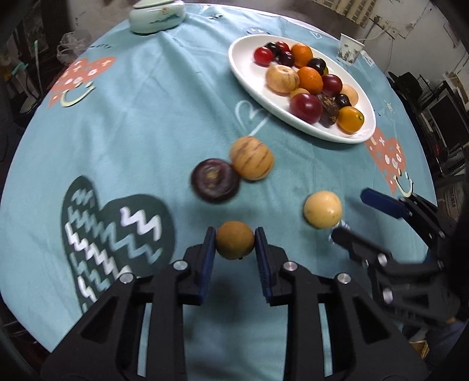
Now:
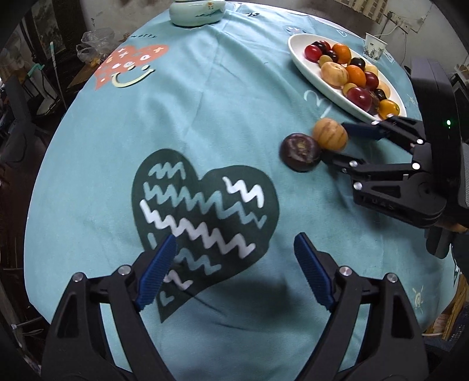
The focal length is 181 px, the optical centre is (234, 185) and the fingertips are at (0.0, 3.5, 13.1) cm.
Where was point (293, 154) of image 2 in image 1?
[201, 184]
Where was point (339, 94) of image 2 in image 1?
[274, 104]
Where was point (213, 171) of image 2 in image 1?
[112, 202]
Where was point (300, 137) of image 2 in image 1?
[216, 163]
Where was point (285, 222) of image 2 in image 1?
[179, 257]
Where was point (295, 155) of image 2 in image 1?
[203, 186]
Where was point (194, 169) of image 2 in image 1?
[98, 199]
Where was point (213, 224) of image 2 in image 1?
[110, 252]
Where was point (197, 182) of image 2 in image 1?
[99, 212]
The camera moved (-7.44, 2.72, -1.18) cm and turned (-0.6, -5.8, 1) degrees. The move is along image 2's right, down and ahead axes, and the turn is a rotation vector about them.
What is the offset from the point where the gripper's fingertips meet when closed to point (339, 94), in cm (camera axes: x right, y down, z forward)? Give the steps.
Match in image 1: (274, 104)
Lens distortion: too large to triangulate
Depth ~ 17.5 cm
Right of the camera ~ 13.0 cm
Down from the camera ~ -11.3 cm
Offset = (right, down, depth) - fingertips = (13.0, -11.3, 17.5) - (0.0, 3.5, 13.1) = (13.0, -14.8, 4.4) cm
Is that point where the fingertips would close? no
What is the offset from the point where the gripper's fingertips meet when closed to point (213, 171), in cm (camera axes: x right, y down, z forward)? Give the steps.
Match in image 1: (112, 202)
Lens distortion: too large to triangulate
Depth ~ 15.5 cm
Right of the camera = (x - centre x) * depth / focal length = (213 - 234) * 15.5 / 181 = -1.8 cm
Down from the camera = (y - centre y) * depth / focal length = (171 - 185) * 15.5 / 181 = -1.2 cm
Offset = (right, down, depth) - fingertips = (-1.8, -1.2, 15.5) - (0.0, 3.5, 13.1) = (-1.8, -4.7, 2.4) cm
Is that point where the fingertips would close? no
